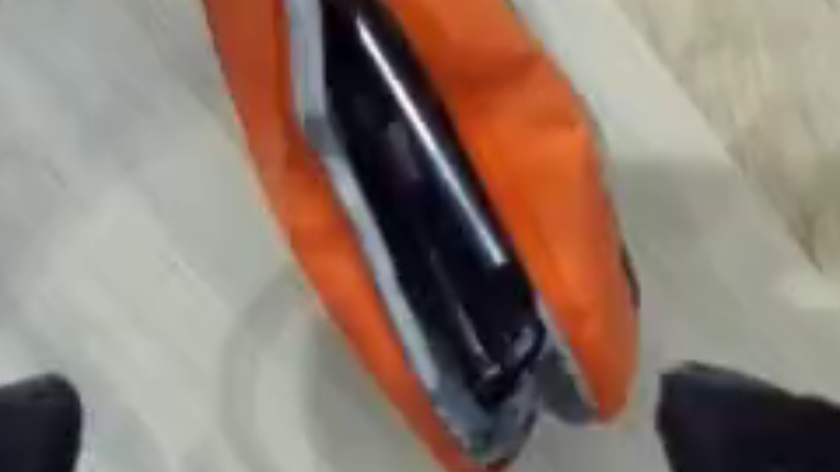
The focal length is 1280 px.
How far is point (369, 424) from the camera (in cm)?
47.5
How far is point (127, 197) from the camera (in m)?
0.469
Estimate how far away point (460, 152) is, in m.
0.414
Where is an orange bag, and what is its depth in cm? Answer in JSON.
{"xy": [421, 134], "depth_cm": 41.1}
